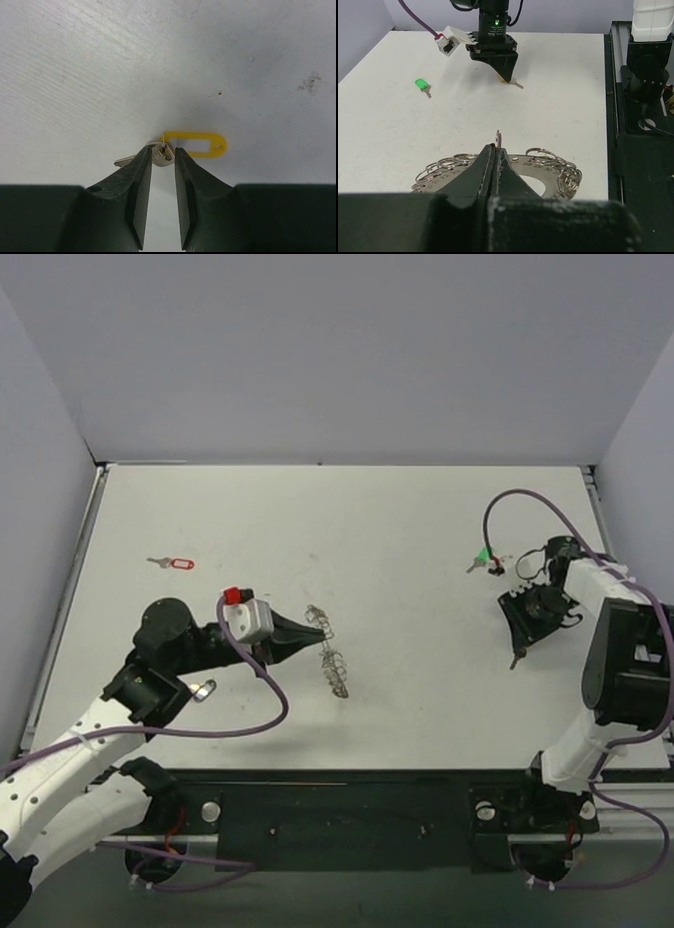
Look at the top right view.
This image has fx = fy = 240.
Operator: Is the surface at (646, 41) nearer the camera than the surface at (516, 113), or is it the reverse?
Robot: surface at (646, 41)
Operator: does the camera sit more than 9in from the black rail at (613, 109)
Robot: Yes.
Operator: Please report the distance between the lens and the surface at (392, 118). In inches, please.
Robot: 21.7
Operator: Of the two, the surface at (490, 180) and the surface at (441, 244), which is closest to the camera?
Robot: surface at (441, 244)
